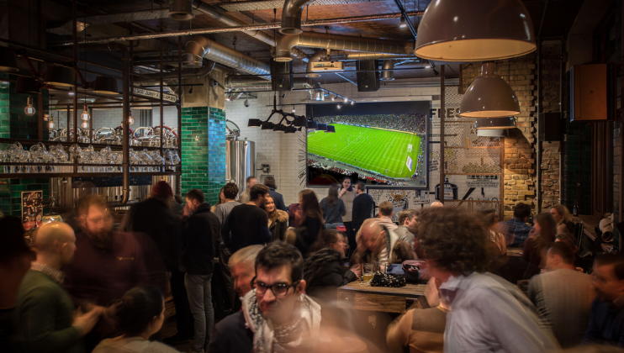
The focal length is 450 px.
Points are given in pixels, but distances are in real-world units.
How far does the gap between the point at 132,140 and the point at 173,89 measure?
243cm

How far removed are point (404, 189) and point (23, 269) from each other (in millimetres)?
9707

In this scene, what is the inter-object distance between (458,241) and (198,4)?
15.1 ft

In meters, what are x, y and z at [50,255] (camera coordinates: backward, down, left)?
(-2.61, 0.46, 1.51)

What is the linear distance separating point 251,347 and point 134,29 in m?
6.61

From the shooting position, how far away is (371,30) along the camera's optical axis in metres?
7.70

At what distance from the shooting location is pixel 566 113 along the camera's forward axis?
6.65m

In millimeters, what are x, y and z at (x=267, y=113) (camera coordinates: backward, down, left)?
(-12180, -1709, 1188)

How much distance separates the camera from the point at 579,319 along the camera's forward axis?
2562 millimetres

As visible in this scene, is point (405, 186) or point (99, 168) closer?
point (99, 168)

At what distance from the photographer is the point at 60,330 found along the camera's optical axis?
239 centimetres

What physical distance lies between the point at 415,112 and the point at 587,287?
9.10 metres

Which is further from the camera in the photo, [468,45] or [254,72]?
[254,72]

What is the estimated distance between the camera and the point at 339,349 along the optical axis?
190 cm

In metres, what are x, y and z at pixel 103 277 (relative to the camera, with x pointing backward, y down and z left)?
(-3.21, 0.72, 1.47)

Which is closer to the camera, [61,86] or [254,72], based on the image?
[61,86]

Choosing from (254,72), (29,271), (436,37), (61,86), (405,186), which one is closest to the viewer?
(436,37)

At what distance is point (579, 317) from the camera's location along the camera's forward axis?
101 inches

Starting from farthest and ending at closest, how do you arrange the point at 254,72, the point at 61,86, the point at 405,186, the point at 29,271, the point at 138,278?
1. the point at 405,186
2. the point at 254,72
3. the point at 61,86
4. the point at 138,278
5. the point at 29,271

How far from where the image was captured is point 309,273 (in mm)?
3076

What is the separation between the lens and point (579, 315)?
2572mm

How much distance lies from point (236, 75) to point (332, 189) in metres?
3.96

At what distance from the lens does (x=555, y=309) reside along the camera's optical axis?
265 centimetres
